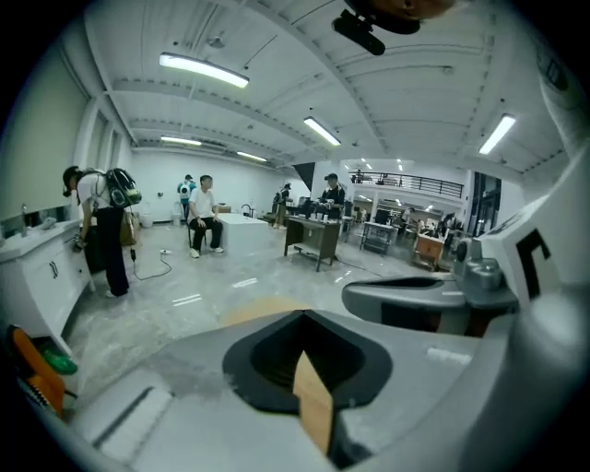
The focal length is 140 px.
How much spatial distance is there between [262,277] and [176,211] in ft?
14.795

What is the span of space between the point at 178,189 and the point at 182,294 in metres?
4.187

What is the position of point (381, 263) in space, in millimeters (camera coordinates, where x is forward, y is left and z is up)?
(2655, -1740, -515)

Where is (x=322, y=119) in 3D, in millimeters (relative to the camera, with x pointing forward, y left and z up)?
(2326, -492, 2451)

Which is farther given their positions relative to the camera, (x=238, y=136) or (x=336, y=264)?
(x=238, y=136)

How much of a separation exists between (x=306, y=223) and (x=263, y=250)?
108.1 cm

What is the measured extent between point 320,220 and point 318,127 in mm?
1890

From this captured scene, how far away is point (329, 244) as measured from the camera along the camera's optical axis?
2.099 m

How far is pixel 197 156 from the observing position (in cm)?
373.0

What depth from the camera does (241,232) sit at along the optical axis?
7.183 feet

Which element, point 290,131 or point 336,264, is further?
point 290,131

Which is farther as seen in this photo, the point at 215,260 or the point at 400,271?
the point at 400,271

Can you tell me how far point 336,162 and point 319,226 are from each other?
9.984ft

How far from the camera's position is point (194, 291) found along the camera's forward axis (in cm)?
122.3

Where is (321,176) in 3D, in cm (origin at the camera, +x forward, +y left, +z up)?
(435.7, -76.5, 206.1)

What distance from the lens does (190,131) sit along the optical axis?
100.15 inches

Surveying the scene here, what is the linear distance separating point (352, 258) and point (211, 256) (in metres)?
2.632

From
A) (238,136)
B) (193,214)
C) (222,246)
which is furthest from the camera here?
(238,136)

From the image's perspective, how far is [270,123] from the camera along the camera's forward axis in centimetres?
250.8

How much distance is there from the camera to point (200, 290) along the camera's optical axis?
1270 mm

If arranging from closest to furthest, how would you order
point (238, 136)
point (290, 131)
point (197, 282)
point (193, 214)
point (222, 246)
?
point (197, 282)
point (193, 214)
point (222, 246)
point (290, 131)
point (238, 136)

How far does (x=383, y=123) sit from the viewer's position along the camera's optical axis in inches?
76.99

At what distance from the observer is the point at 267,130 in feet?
9.891
